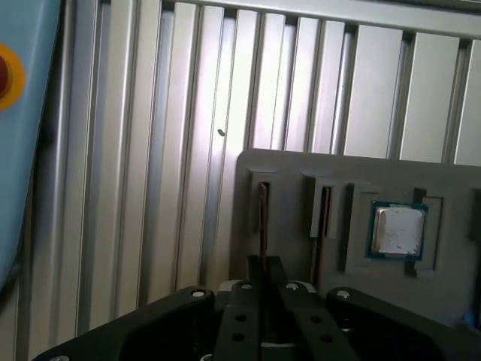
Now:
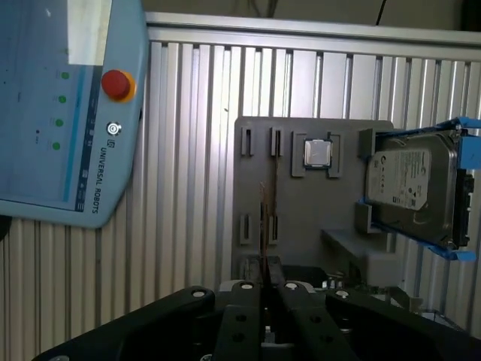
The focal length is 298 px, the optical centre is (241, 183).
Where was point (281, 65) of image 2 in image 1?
[334, 52]
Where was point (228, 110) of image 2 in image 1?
[225, 133]
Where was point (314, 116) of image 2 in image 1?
[389, 154]
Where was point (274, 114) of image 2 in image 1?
[315, 146]
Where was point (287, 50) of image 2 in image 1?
[346, 23]
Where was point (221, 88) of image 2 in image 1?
[213, 89]
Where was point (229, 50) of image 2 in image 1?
[234, 16]
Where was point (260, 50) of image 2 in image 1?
[294, 22]
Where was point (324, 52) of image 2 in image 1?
[417, 32]
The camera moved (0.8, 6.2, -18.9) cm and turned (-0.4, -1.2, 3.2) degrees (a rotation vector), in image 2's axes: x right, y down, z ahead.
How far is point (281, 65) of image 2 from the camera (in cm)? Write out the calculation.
In image 1: (334, 52)
Lens distortion: small
With the camera's turn undone = (334, 52) rotated by (0.4, 1.2, -3.2) degrees = (334, 43)
Parallax in x = 334 - 281 = 53 px
Pixels from centre = 334 - 241 = 93 px
Depth = (focal length × move right - pixels from centre × move ahead) / parallax = (298 × 0.8 - 93 × (-18.9)) / 53 = (238.4 - (-1757.7)) / 53 = 1996.1 / 53 = 37.7 cm
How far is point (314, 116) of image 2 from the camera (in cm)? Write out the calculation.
In image 1: (389, 154)
Lens distortion: small
With the camera's turn undone = (389, 154) rotated by (0.4, 1.2, -3.2) degrees = (395, 143)
Parallax in x = 395 - 314 = 81 px
Pixels from centre = 395 - 241 = 154 px
Depth = (focal length × move right - pixels from centre × move ahead) / parallax = (298 × 0.8 - 154 × (-18.9)) / 81 = (238.4 - (-2910.6)) / 81 = 3149 / 81 = 38.9 cm
